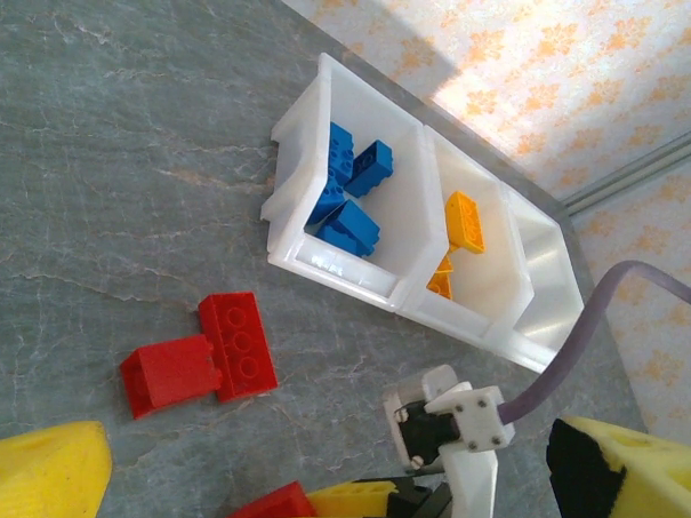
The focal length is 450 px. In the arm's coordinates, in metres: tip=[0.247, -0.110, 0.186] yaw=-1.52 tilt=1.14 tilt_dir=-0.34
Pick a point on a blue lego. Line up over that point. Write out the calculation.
Blue lego: at (350, 222)
Spot straight below the gripper: (95, 501)
Gap right in the picture ~ 0.137 m
Gap up in the picture ~ 0.208 m
Picture right, in the arm's axes = (cos(yaw), sin(yaw)) = (cos(-1.52), sin(-1.52)) = (0.051, -0.999)
Picture up, in the arm's axes = (-sin(yaw), cos(yaw)) = (0.999, 0.051)
Move = gap right * picture right + gap up * picture up = 0.137 * (0.051, -0.999) + 0.208 * (0.999, 0.051) = (0.215, -0.126) m
Goal = tip + move = (0.247, -0.110) + (0.215, -0.126) = (0.462, -0.236) m
Length of the move = sqrt(0.215**2 + (-0.126)**2) = 0.249 m
Lined up before moving (within 0.02 m)? 0.249 >= 0.02, so no
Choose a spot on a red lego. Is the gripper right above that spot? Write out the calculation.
Red lego: at (230, 315)
Spot straight below the gripper: (95, 501)
Gap right in the picture ~ 0.050 m
Gap up in the picture ~ 0.107 m
Picture right, in the arm's axes = (cos(yaw), sin(yaw)) = (cos(-1.52), sin(-1.52)) = (0.051, -0.999)
Picture up, in the arm's axes = (-sin(yaw), cos(yaw)) = (0.999, 0.051)
Move = gap right * picture right + gap up * picture up = 0.050 * (0.051, -0.999) + 0.107 * (0.999, 0.051) = (0.109, -0.044) m
Goal = tip + move = (0.247, -0.110) + (0.109, -0.044) = (0.356, -0.154) m
Length of the move = sqrt(0.109**2 + (-0.044)**2) = 0.118 m
Lined up (within 0.02 m)? 0.118 >= 0.02, so no
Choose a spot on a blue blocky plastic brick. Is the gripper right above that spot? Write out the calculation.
Blue blocky plastic brick: at (372, 165)
Spot straight below the gripper: (95, 501)
Gap right in the picture ~ 0.157 m
Gap up in the picture ~ 0.277 m
Picture right, in the arm's axes = (cos(yaw), sin(yaw)) = (cos(-1.52), sin(-1.52)) = (0.051, -0.999)
Picture up, in the arm's axes = (-sin(yaw), cos(yaw)) = (0.999, 0.051)
Move = gap right * picture right + gap up * picture up = 0.157 * (0.051, -0.999) + 0.277 * (0.999, 0.051) = (0.285, -0.143) m
Goal = tip + move = (0.247, -0.110) + (0.285, -0.143) = (0.532, -0.253) m
Length of the move = sqrt(0.285**2 + (-0.143)**2) = 0.319 m
Lined up (within 0.02 m)? 0.319 >= 0.02, so no
